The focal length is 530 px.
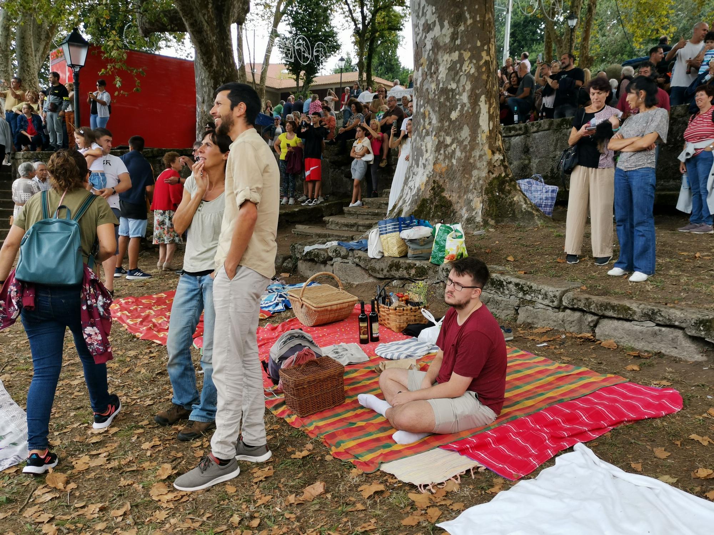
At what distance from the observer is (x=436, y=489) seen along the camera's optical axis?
297cm

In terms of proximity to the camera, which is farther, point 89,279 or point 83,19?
point 83,19

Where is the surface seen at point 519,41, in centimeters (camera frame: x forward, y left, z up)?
(4047, -1232, 1717)

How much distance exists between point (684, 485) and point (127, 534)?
9.77 ft

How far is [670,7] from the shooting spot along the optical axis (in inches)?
1184

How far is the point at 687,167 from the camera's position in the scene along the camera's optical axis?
24.6 ft

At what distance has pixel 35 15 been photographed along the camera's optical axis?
44.4 feet

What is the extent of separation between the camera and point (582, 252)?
259 inches

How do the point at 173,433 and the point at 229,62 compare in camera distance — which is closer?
the point at 173,433

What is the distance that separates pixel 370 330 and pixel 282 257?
12.6 feet

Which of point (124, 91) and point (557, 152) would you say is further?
point (124, 91)

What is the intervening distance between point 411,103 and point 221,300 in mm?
11049

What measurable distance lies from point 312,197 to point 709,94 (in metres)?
8.29

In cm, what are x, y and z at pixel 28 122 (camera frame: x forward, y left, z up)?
(1381, 853, 376)

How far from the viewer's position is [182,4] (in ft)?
37.7

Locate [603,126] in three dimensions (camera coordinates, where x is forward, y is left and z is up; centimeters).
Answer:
(577, -267, 153)

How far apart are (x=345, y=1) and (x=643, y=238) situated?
69.4 feet

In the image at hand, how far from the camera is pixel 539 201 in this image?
28.8 ft

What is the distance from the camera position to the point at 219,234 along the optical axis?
11.7 feet

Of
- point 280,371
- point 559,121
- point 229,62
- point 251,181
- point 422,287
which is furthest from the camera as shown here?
point 229,62

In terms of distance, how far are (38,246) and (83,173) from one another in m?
0.62

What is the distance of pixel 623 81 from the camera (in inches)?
401

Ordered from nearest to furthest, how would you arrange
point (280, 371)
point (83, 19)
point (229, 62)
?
point (280, 371), point (229, 62), point (83, 19)
